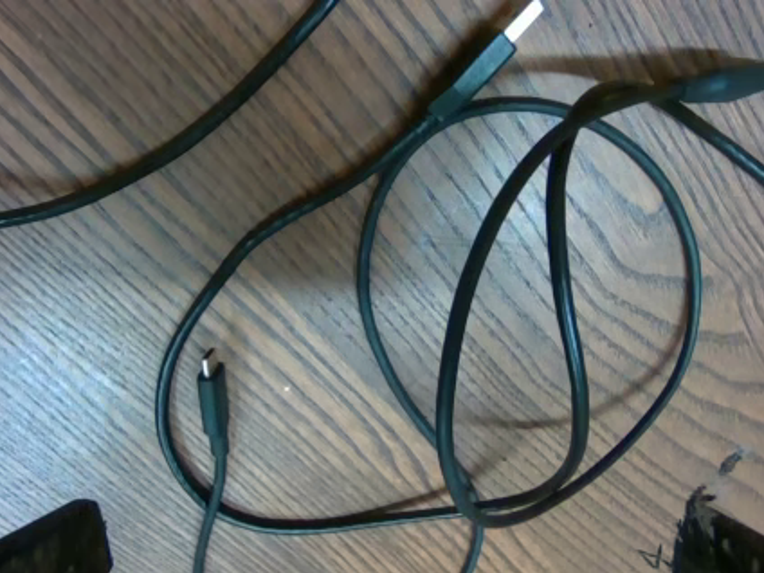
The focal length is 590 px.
What's the camera depth reading for the USB plug seen at (501,45) (mm)? Answer in a sentence.
From the viewpoint of this photo, the USB plug seen at (501,45) is 160 mm away.
Side of the small plug seen at (209,377) with respect to the end effector: left or right? Answer in a sentence.
To bring the tool in line with the small plug seen at (209,377), nudge it left.
Lateral shift needed to align the end effector with the USB plug seen at (501,45) (mm)? Answer in a sentence.
The side offset from the fingertips to the USB plug seen at (501,45) works out to 30 mm right.
Up or down in the image to point at the USB plug seen at (501,45)? Answer in a sentence.
In the gripper's camera frame, the direction toward the USB plug seen at (501,45) is up.
